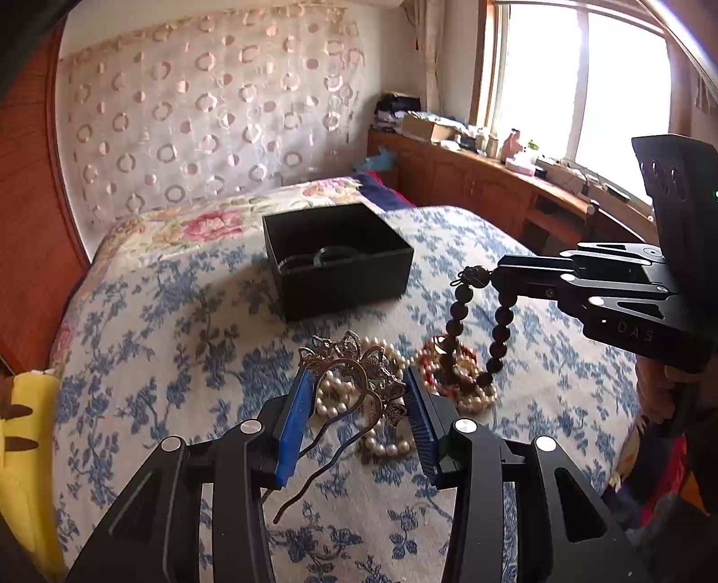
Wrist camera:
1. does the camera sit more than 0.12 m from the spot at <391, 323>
yes
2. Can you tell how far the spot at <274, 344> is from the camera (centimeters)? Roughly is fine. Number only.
23
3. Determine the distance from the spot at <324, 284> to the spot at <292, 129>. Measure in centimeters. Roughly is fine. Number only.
203
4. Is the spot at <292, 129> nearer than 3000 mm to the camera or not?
yes
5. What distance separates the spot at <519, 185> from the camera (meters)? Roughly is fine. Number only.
1.11
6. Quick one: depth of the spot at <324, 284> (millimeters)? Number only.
238
